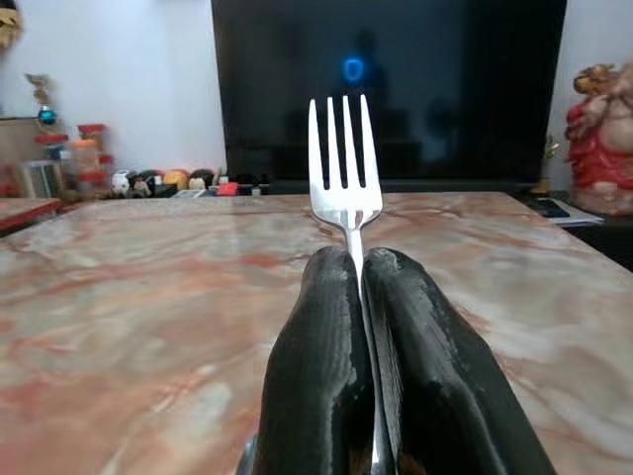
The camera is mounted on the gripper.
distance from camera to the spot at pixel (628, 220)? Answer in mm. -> 1120 mm from the camera.
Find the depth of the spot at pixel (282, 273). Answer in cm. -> Maybe 46.7 cm.
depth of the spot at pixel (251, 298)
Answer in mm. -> Roughly 412 mm.
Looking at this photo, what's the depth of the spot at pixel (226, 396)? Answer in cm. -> It's 27.5 cm away.
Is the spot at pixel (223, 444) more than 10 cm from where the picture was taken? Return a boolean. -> true
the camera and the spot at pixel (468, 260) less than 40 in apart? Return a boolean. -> true
